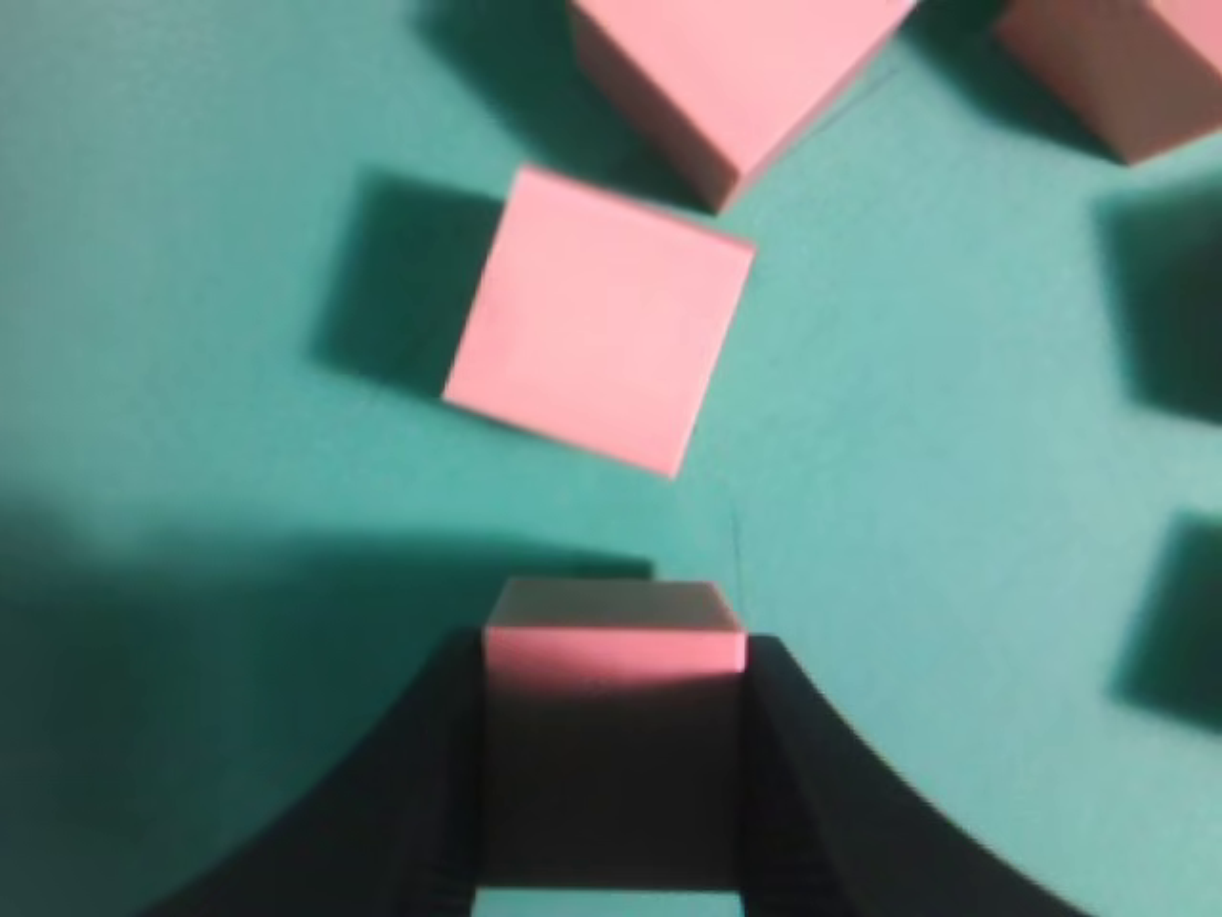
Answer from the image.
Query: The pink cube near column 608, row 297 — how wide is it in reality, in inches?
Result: about 1.2 in
